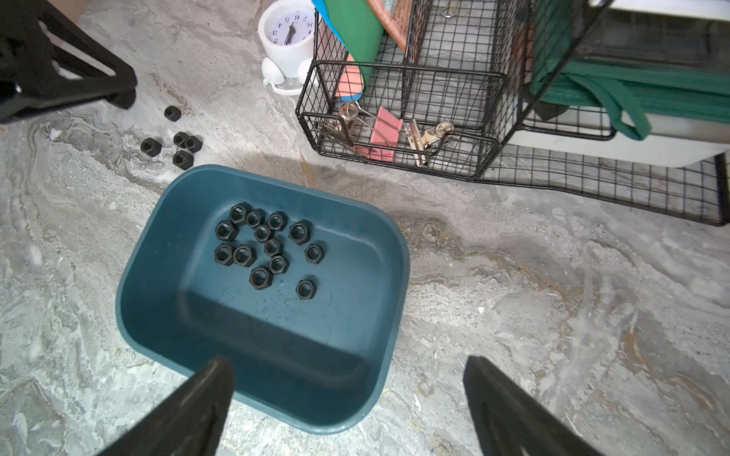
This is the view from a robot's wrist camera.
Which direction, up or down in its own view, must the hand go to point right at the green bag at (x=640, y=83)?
up
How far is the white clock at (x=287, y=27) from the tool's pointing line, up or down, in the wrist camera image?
15.5 centimeters up
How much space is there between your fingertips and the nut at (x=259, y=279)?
about 20.7 centimeters
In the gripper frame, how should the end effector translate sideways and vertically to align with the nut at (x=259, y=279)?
10.1 centimeters left / 8.5 centimeters down
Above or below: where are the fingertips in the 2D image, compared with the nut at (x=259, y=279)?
below
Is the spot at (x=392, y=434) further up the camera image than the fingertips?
no
